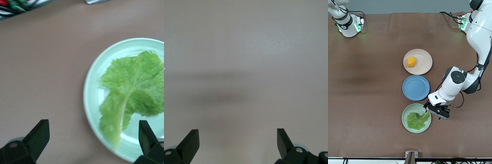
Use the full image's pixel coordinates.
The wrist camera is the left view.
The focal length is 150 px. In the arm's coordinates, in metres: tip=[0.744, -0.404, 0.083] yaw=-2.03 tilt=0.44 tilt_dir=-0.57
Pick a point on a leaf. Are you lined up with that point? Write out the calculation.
Leaf: at (139, 89)
Spot straight below the gripper: (94, 128)
Offset right in the image ≈ 0.073 m
Offset up in the image ≈ 0.058 m
Image right, in the arm's axes = (cos(yaw), sin(yaw)) = (cos(-2.03), sin(-2.03)) = (-0.443, -0.896)
Image up, in the arm's axes = (-sin(yaw), cos(yaw)) = (0.896, -0.443)
Move = offset right × image right + offset up × image up = 0.073 × (-0.443, -0.896) + 0.058 × (0.896, -0.443) = (0.020, -0.091) m
Target = tip + move = (0.744, -0.404) + (0.020, -0.091) = (0.764, -0.495) m
Length of the move = √(0.020² + (-0.091)²) = 0.093 m
Lined up (within 0.02 m)? 0.093 ≥ 0.02, so no
